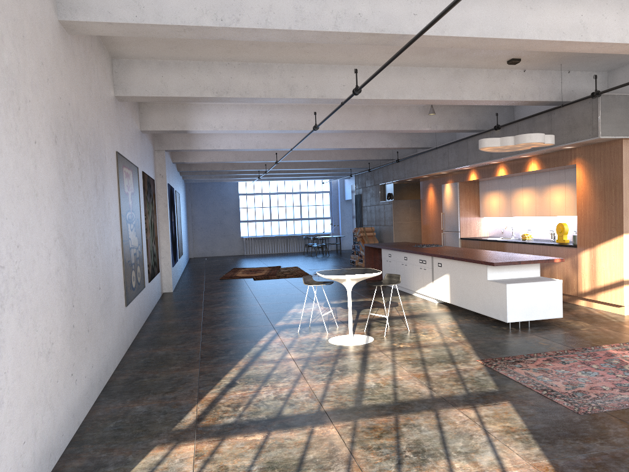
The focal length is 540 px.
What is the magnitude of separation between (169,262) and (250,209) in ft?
44.4

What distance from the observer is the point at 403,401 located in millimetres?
4955

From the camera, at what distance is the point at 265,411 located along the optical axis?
15.9 ft

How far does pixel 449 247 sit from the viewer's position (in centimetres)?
1128

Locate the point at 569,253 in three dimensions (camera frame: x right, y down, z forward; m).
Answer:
(4.08, 0.10, 9.59)

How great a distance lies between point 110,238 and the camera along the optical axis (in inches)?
260

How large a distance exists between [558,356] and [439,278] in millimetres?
3801

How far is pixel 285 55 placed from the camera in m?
7.55

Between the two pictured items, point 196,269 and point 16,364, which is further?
point 196,269

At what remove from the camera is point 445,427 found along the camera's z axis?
432 cm

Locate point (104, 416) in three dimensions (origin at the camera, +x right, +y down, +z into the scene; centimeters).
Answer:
(-209, 151, 487)

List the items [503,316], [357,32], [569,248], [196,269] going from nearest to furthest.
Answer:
[357,32] → [503,316] → [569,248] → [196,269]

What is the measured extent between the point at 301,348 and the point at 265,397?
195cm

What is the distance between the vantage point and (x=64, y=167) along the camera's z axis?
4.61 m

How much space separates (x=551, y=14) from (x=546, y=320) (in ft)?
14.7

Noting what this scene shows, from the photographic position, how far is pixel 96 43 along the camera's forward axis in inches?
250

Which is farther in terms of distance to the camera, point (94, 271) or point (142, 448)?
point (94, 271)

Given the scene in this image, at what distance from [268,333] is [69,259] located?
3.91m

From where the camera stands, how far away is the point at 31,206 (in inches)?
145

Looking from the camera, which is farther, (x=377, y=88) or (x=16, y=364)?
(x=377, y=88)

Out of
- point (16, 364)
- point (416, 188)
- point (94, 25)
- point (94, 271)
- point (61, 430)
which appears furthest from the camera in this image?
point (416, 188)

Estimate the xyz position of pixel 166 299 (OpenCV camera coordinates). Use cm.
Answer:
(-383, 115, 1214)

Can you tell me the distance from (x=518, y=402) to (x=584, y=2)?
13.9ft
